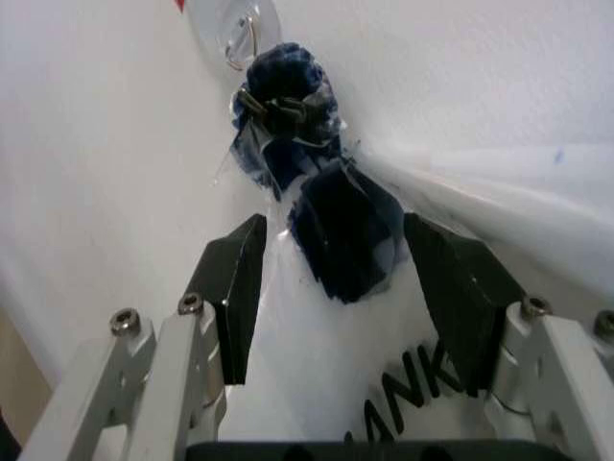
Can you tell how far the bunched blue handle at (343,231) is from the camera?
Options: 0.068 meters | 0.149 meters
0.149 meters

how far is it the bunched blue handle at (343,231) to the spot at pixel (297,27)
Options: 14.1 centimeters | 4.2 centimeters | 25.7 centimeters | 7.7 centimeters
7.7 centimeters

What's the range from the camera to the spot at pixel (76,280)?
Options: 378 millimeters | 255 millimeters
378 millimeters

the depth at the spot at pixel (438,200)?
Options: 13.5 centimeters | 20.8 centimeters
13.5 centimeters

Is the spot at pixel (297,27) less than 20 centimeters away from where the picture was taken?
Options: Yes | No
Yes

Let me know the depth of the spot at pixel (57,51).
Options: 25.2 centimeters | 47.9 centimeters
25.2 centimeters

